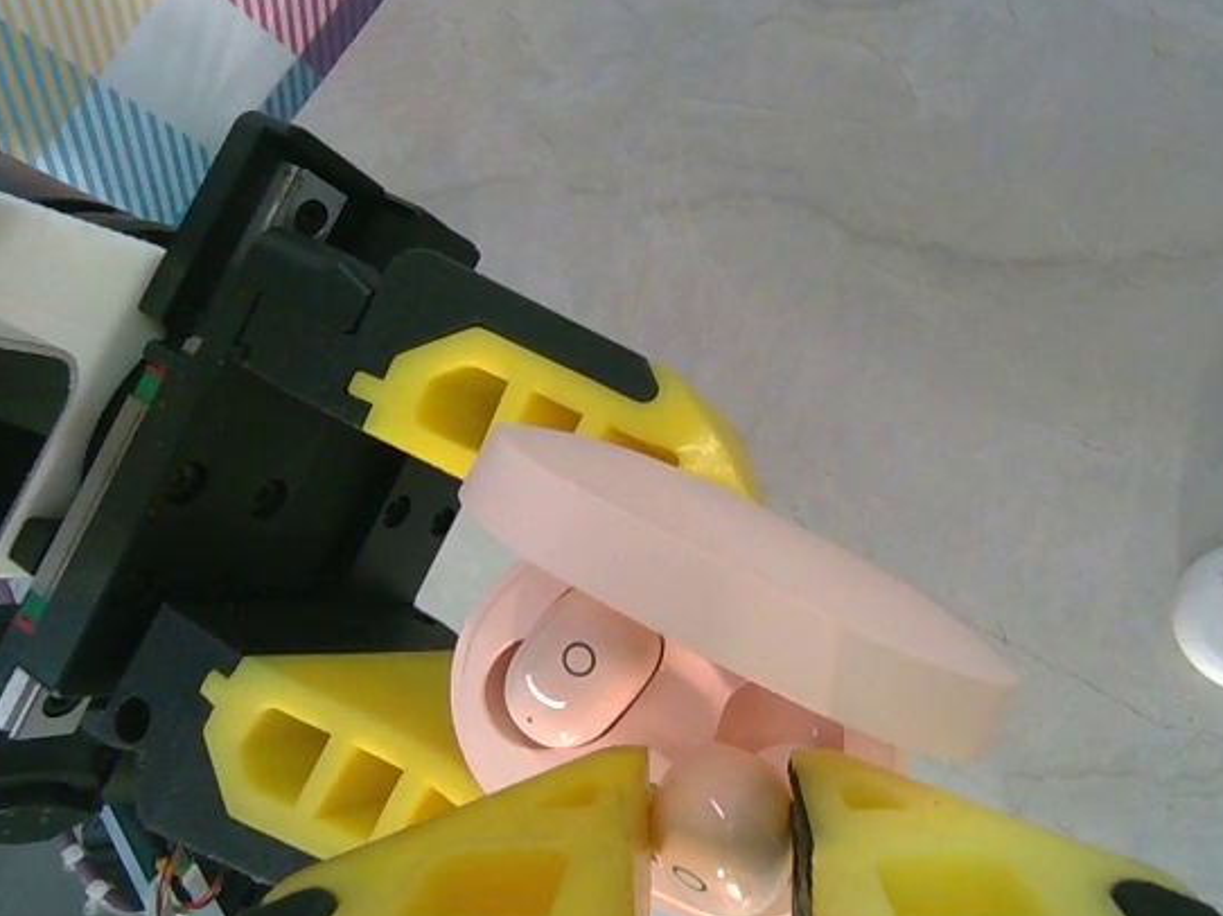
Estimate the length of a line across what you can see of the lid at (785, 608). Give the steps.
True span ≈ 5.4 cm
Edges: (484, 451), (998, 720)
Span in the image = √((998 − 484)² + (720 − 451)²) = 580 px
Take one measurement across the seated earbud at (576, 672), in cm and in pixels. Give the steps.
True span ≈ 1.5 cm
Edges: (528, 634), (624, 710)
Span in the image = √((624 − 528)² + (710 − 634)²) = 122 px
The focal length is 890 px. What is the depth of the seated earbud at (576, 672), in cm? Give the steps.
Depth = focal length × true span / span in the image = 890 × 1.5 / 122 = 10.9 cm
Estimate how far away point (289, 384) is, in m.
0.116
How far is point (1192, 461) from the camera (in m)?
0.320
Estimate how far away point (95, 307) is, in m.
0.119
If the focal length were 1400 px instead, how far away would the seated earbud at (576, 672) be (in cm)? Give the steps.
Depth = focal length × true span / span in the image = 1400 × 1.5 / 122 = 17.2 cm
